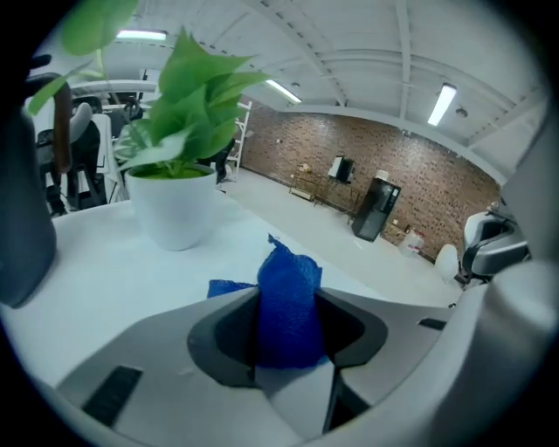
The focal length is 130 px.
[INFO] the cloth seen at (287,297) vs pixel (261,159) closest: The cloth seen at (287,297)
[INFO] pixel (362,168) depth from viewpoint: 2.9 m
[INFO] lens-to-pixel (273,193) distance: 3.1 m
[INFO] range offset pixel (312,170) behind pixel (228,259): 3.6 m
[INFO] pixel (195,135) distance to camera: 0.1 m
